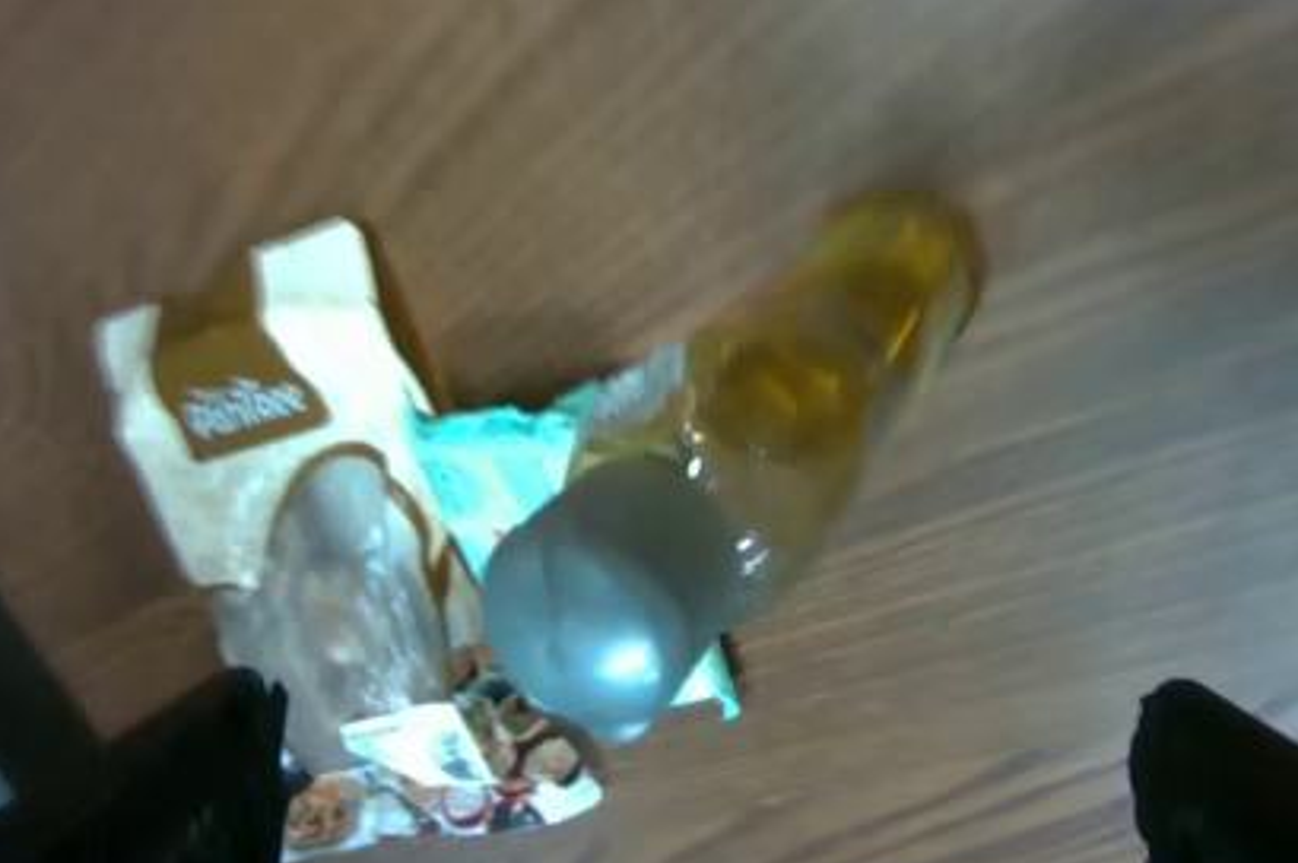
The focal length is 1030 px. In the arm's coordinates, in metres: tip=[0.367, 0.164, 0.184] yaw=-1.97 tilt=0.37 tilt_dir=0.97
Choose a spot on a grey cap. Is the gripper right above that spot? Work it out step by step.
Grey cap: at (614, 566)
Spot straight below the gripper: (1008, 249)
Gap right in the picture: about -0.025 m
Gap up in the picture: about -0.004 m
Picture right, in the arm's axes = (cos(yaw), sin(yaw)) = (cos(-1.97), sin(-1.97)) = (-0.389, -0.921)
Picture up, in the arm's axes = (-sin(yaw), cos(yaw)) = (0.921, -0.389)
Move = gap right * picture right + gap up * picture up = -0.025 * (-0.389, -0.921) + (-0.004) * (0.921, -0.389) = (0.006, 0.025) m
Target = tip + move = (0.367, 0.164) + (0.006, 0.025) = (0.373, 0.189) m
Distance to move = sqrt(0.006^2 + 0.025^2) = 0.026 m
Lined up (within 0.02 m)? 0.026 >= 0.02, so no
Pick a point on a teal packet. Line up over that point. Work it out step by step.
Teal packet: at (496, 452)
Spot straight below the gripper: (1008, 249)
Gap right in the picture: about -0.135 m
Gap up in the picture: about -0.067 m
Picture right, in the arm's axes = (cos(yaw), sin(yaw)) = (cos(-1.97), sin(-1.97)) = (-0.389, -0.921)
Picture up, in the arm's axes = (-sin(yaw), cos(yaw)) = (0.921, -0.389)
Move = gap right * picture right + gap up * picture up = -0.135 * (-0.389, -0.921) + (-0.067) * (0.921, -0.389) = (-0.009, 0.150) m
Target = tip + move = (0.367, 0.164) + (-0.009, 0.150) = (0.358, 0.314) m
Distance to move = sqrt((-0.009)^2 + 0.150^2) = 0.150 m
Lined up before the move (within 0.02 m)? 0.150 >= 0.02, so no
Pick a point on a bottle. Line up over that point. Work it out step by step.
Bottle: at (734, 429)
Spot straight below the gripper: (1008, 249)
Gap right in the picture: about -0.022 m
Gap up in the picture: about 0.003 m
Picture right, in the arm's axes = (cos(yaw), sin(yaw)) = (cos(-1.97), sin(-1.97)) = (-0.389, -0.921)
Picture up, in the arm's axes = (-sin(yaw), cos(yaw)) = (0.921, -0.389)
Move = gap right * picture right + gap up * picture up = -0.022 * (-0.389, -0.921) + 0.003 * (0.921, -0.389) = (0.011, 0.019) m
Target = tip + move = (0.367, 0.164) + (0.011, 0.019) = (0.378, 0.183) m
Distance to move = sqrt(0.011^2 + 0.019^2) = 0.022 m
Lined up before the move (within 0.02 m)? 0.022 >= 0.02, so no
